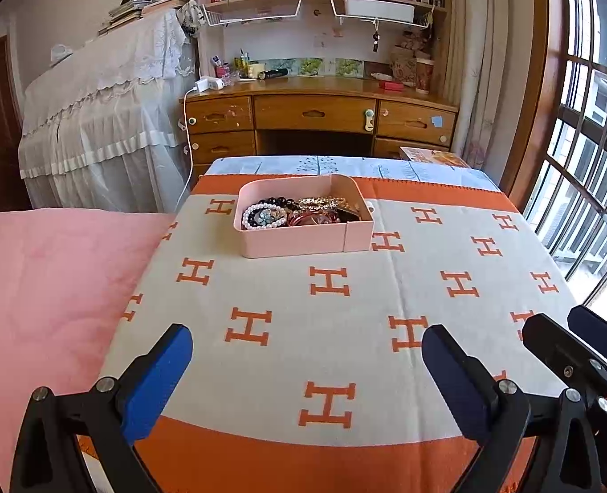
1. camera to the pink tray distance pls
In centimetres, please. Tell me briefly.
It's about 34.9cm away.
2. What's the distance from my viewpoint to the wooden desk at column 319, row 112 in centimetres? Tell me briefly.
About 99.5cm.
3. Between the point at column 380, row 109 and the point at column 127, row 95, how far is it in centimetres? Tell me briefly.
roughly 112.6cm
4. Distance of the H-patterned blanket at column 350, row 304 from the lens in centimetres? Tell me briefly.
30.1cm or so.
